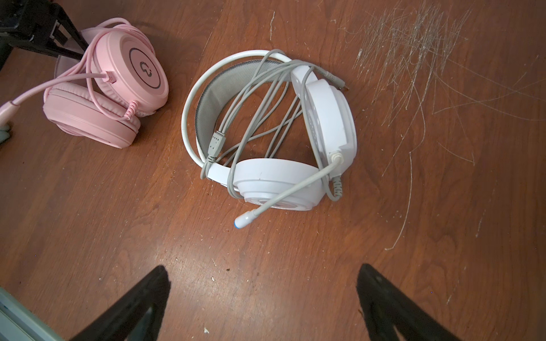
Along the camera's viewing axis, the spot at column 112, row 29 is 247 millimetres out.
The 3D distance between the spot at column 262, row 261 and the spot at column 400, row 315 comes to 192 millimetres.
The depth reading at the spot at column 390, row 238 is 223 millimetres.
